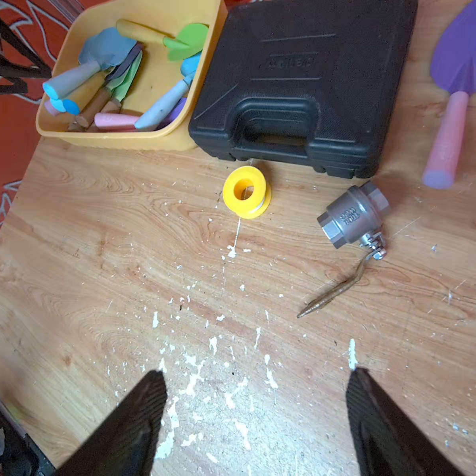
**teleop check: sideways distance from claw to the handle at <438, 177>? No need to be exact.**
right by 6 inches

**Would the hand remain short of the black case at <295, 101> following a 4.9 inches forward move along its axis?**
yes

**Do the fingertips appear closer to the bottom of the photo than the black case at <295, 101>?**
yes

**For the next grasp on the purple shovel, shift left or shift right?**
right

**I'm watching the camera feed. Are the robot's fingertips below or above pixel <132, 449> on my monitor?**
above

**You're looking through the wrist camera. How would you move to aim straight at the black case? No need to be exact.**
right by 2 inches, then up by 3 inches

